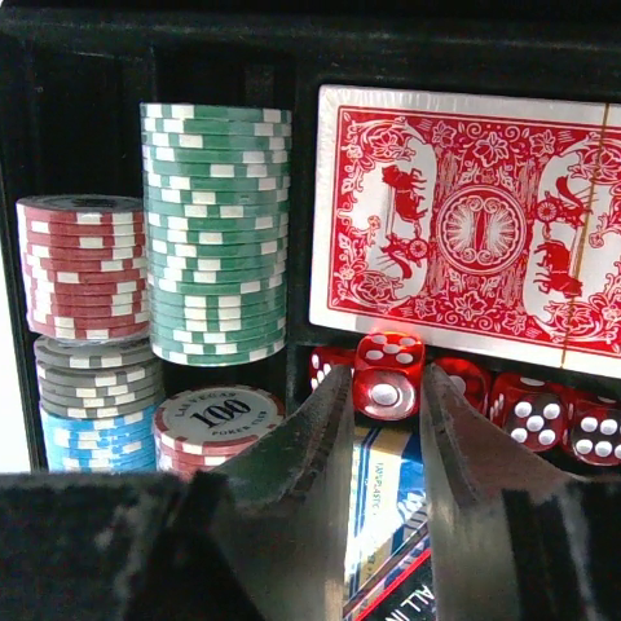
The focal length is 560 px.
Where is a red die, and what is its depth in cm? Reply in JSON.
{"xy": [390, 359], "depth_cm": 14.5}
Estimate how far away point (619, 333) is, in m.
0.138
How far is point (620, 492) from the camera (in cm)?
3.4
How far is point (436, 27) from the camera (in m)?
0.116
